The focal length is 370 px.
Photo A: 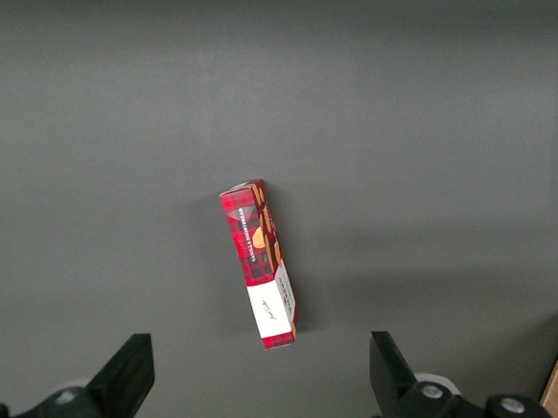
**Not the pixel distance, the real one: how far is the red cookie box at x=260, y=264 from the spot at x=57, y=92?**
393 millimetres

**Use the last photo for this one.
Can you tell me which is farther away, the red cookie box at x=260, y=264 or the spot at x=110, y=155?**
The spot at x=110, y=155

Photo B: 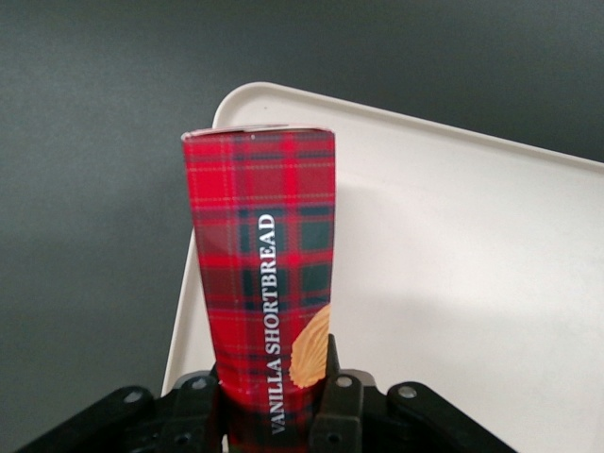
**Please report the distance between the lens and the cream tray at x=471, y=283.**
288 millimetres

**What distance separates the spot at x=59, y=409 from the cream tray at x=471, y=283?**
319 millimetres

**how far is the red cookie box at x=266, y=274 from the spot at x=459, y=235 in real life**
228 millimetres

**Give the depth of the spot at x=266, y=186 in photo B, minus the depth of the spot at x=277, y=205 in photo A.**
-461 millimetres

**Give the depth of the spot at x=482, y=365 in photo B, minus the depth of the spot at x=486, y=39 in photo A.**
-208 millimetres

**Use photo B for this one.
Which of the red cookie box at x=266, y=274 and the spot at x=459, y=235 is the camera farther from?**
The spot at x=459, y=235

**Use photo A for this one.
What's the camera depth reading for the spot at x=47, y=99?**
552 millimetres

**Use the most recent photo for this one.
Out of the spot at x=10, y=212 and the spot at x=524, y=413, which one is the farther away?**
The spot at x=524, y=413

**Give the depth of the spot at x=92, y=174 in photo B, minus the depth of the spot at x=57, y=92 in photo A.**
-292 millimetres

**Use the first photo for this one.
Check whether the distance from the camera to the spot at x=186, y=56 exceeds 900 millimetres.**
No

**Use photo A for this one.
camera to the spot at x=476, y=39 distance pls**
500 millimetres

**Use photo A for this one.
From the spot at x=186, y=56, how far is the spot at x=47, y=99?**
218 millimetres

